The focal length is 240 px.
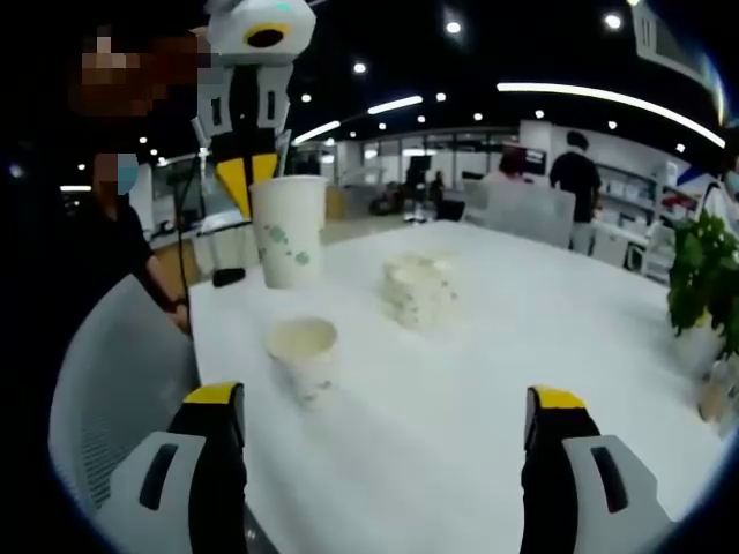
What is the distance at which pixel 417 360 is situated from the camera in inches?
12.44

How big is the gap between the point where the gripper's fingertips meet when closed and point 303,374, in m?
0.120

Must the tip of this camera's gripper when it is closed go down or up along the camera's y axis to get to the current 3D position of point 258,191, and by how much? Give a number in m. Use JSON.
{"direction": "up", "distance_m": 0.121}

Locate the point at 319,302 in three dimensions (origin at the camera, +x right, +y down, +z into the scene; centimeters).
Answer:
(-12.0, 4.4, 46.4)

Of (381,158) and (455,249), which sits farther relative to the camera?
(381,158)

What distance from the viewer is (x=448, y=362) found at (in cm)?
30.9

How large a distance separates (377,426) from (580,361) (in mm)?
317

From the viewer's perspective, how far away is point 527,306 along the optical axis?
43.5cm

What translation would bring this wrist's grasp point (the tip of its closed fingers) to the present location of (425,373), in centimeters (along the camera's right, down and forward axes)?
(4.5, 6.3, 16.5)

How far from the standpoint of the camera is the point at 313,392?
0.741 feet

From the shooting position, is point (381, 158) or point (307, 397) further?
point (381, 158)

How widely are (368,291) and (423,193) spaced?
5.160m

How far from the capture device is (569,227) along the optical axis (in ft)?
2.688

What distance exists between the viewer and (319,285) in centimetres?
53.6

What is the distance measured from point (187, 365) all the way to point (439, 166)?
6006 mm

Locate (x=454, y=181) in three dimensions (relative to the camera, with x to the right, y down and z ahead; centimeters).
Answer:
(174.9, -235.5, 533.1)

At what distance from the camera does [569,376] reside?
0.815ft

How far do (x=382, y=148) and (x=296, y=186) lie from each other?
6.072m

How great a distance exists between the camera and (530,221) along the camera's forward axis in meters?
0.964

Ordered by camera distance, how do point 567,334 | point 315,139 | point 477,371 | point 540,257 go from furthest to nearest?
1. point 315,139
2. point 540,257
3. point 567,334
4. point 477,371

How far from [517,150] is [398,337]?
9.738ft

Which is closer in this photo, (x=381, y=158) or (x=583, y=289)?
(x=583, y=289)

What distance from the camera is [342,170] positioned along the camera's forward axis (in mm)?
5595

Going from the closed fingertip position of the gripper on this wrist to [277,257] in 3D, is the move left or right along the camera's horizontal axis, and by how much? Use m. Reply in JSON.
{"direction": "left", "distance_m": 0.089}

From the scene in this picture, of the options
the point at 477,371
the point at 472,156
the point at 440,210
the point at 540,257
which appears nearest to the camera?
the point at 477,371

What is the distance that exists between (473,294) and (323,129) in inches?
243.42

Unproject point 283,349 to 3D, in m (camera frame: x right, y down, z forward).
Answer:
(-0.094, 0.067, 0.217)
